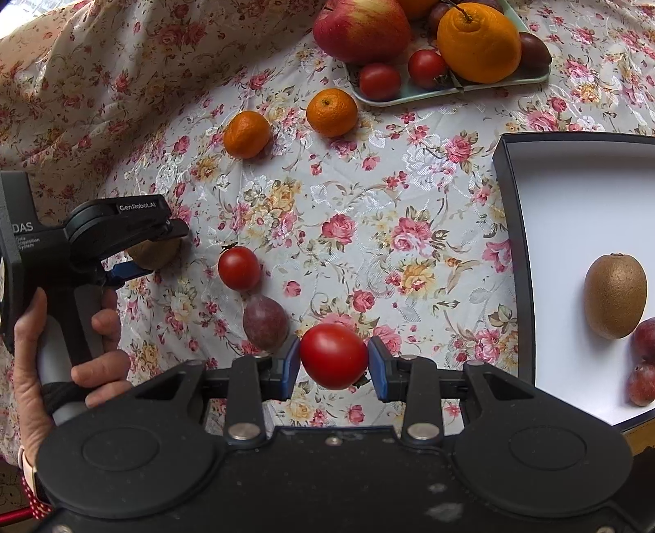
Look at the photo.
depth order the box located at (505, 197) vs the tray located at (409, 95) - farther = the tray
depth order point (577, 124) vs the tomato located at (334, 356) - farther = point (577, 124)
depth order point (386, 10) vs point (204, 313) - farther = point (204, 313)
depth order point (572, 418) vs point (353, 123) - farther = point (353, 123)
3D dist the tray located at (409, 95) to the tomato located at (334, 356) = 20.9 cm
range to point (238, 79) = 27.2 cm
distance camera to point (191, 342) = 26.3 cm
